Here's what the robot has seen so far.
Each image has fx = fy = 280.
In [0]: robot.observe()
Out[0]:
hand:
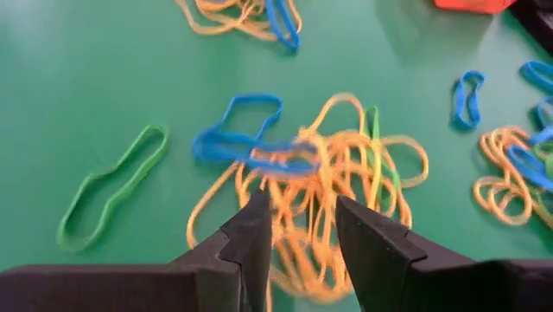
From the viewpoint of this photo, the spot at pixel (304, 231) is 15.7 cm away.
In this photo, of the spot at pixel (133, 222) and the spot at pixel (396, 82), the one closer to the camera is the spot at pixel (133, 222).
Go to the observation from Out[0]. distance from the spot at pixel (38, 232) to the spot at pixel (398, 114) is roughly 24.3 cm
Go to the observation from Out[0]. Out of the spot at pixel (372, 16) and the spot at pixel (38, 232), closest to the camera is the spot at pixel (38, 232).
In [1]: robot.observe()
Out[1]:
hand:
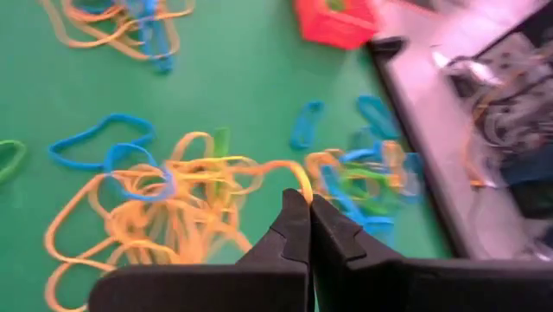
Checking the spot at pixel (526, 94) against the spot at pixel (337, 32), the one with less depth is the spot at pixel (337, 32).
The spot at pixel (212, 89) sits 29.6 cm from the camera.
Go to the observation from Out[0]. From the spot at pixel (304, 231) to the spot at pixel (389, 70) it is 17.8 cm.
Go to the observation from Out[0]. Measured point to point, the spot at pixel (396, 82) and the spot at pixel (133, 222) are 23.0 cm apart.
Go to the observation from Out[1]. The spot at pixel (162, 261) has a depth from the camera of 20.2 cm.
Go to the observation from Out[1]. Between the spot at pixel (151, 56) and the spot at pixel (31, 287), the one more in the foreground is the spot at pixel (31, 287).
